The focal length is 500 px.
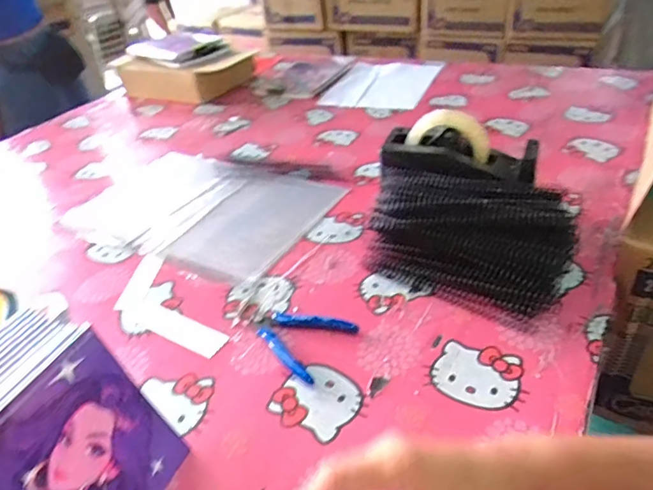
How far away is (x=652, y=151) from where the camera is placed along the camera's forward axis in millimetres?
754

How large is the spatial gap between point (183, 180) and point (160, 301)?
0.349 meters

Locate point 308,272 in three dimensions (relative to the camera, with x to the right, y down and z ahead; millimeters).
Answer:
(-22, 33, 621)

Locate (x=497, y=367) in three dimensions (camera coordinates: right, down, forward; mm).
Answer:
(164, 117, 482)

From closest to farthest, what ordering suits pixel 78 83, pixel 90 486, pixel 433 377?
pixel 90 486 → pixel 433 377 → pixel 78 83

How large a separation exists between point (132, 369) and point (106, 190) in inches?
19.98

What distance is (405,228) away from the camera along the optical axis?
0.579m

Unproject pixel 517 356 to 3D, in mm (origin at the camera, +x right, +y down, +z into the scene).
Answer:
(184, 108, 486)

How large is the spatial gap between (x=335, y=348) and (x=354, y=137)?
0.521 meters

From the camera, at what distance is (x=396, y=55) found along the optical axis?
2.264m

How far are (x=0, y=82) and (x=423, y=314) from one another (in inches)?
70.95

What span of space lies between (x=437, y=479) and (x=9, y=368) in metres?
0.294

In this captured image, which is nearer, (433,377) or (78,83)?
(433,377)

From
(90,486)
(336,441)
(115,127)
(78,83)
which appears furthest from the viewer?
(78,83)

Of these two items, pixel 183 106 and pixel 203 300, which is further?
pixel 183 106

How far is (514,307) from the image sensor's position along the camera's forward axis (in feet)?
1.715

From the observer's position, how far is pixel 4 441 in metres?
0.323

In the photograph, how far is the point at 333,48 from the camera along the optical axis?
90.65 inches

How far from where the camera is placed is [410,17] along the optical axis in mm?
2141

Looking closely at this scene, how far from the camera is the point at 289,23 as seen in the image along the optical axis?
2291mm

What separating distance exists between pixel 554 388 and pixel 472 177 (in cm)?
26.7

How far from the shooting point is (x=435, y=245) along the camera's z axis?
57.3 cm

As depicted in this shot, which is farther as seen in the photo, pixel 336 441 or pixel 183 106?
pixel 183 106
